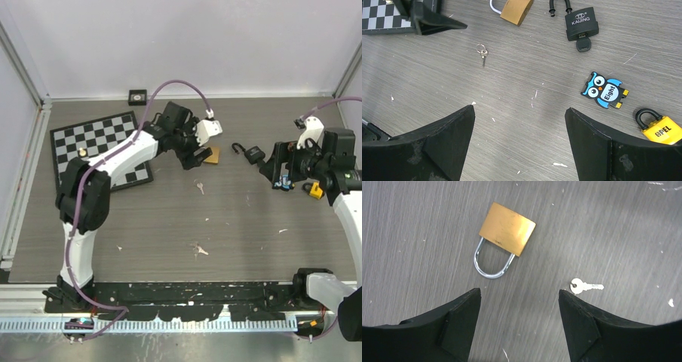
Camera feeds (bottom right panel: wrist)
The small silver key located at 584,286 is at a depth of 8.9 inches.
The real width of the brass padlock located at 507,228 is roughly 2.5 inches.
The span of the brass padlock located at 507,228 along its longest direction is 3.9 inches.
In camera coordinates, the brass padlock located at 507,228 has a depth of 8.6 inches.
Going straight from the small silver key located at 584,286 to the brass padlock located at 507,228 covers 5.2 inches.
